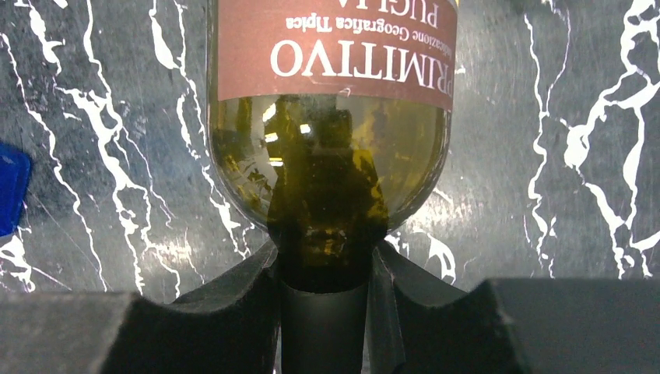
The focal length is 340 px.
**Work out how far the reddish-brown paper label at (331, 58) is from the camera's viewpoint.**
7.2 cm

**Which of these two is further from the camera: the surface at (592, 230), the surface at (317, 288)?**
The surface at (592, 230)

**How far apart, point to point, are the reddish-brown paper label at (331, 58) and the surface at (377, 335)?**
7.8 cm

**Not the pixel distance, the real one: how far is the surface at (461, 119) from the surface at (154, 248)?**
19.7 cm

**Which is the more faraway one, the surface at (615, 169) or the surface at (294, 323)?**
The surface at (615, 169)

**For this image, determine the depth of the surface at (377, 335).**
10.1 cm

